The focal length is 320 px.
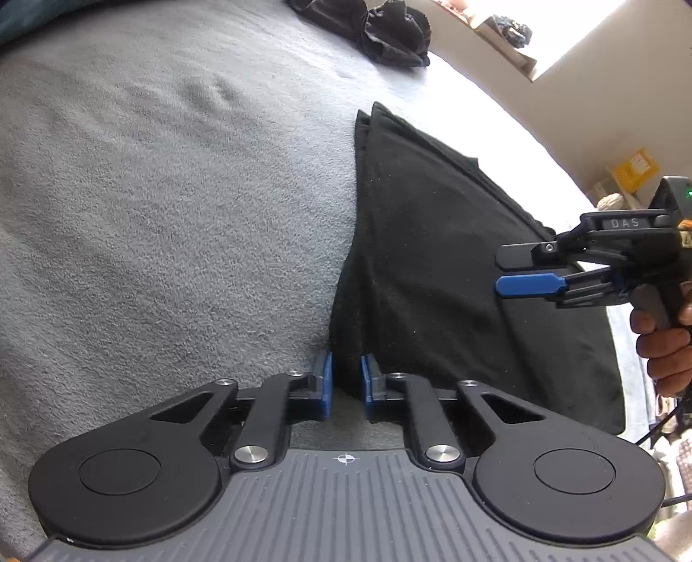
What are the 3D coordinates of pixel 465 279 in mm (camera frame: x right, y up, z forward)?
(84, 7, 228)

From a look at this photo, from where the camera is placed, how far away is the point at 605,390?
31.7cm

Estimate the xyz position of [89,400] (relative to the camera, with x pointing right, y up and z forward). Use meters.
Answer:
(-0.099, -0.042, 0.088)

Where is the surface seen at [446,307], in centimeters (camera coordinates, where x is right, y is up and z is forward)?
(6.2, -1.2, 20.6)

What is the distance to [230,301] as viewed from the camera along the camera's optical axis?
0.457ft

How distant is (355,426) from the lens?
0.14m

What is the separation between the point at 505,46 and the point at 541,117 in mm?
403

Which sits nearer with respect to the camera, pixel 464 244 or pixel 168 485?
pixel 168 485

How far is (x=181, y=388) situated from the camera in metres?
0.11

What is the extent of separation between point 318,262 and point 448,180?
6.86 inches

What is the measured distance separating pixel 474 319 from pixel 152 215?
0.684 feet

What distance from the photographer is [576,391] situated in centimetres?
27.0

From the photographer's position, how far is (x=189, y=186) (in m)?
0.15

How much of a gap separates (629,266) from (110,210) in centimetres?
32.4

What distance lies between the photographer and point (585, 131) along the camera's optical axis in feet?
3.98

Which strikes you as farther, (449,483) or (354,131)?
(354,131)

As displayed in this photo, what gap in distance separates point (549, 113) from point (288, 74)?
158.5 cm

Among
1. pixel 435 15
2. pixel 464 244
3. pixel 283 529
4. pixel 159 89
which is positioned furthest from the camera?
pixel 435 15

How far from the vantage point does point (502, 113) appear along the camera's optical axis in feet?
2.29

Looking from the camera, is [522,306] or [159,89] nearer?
[159,89]

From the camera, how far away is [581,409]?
0.871 feet

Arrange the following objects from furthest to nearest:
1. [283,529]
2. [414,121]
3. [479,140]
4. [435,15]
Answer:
[435,15], [479,140], [414,121], [283,529]

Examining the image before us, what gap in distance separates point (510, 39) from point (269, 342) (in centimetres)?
176.2
